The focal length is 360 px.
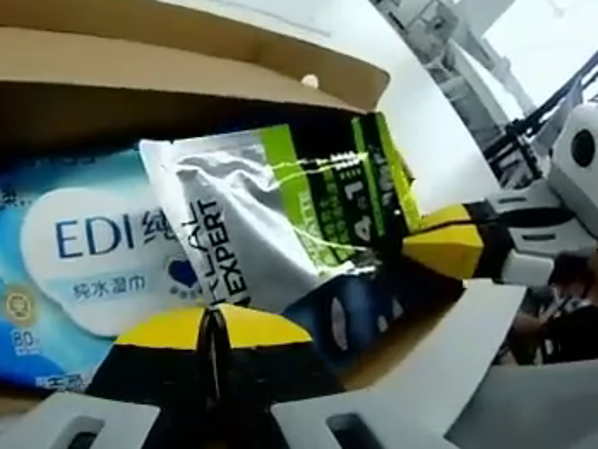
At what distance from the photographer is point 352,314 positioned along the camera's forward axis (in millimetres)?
170

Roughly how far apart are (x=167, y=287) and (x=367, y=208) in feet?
0.366

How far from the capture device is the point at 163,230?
0.525 feet

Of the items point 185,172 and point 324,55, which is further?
point 324,55

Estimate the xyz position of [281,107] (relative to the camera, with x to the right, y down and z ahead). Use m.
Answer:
(-0.009, -0.066, 0.198)

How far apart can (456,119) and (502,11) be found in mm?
4751

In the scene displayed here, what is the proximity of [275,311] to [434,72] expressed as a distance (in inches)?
101.71

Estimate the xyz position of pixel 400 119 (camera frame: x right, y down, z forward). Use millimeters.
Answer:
(169, -161, 559)

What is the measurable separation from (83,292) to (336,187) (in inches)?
5.16

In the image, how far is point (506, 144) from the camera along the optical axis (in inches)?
39.29

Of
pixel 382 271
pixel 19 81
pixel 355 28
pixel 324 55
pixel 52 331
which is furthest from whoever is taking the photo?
pixel 355 28

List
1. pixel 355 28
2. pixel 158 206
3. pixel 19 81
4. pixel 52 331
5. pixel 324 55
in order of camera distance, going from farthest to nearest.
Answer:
1. pixel 355 28
2. pixel 324 55
3. pixel 158 206
4. pixel 52 331
5. pixel 19 81

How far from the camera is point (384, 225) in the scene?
8.03 inches

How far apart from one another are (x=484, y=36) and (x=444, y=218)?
5362mm

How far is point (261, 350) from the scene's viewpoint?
84 millimetres

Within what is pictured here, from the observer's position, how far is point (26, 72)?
0.108m

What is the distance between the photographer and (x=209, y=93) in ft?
0.535

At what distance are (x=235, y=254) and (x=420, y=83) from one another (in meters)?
0.774

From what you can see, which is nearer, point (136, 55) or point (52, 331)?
point (52, 331)

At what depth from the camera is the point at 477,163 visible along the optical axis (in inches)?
29.53

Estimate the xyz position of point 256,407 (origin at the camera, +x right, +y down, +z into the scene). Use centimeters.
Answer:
(-0.6, 3.7, 6.6)

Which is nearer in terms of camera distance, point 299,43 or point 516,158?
point 299,43

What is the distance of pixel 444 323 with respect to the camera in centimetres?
38.0
